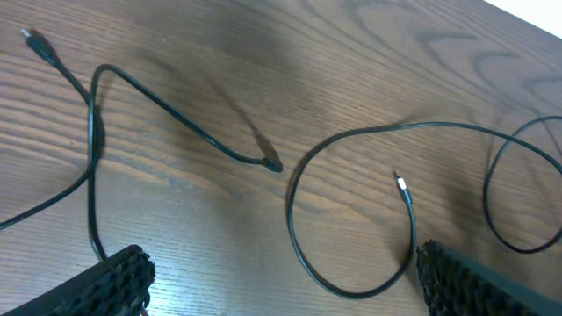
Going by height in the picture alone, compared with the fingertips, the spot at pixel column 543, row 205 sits higher.
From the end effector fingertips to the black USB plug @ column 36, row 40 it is 0.282 meters.
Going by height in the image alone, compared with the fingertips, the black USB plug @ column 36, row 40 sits higher.
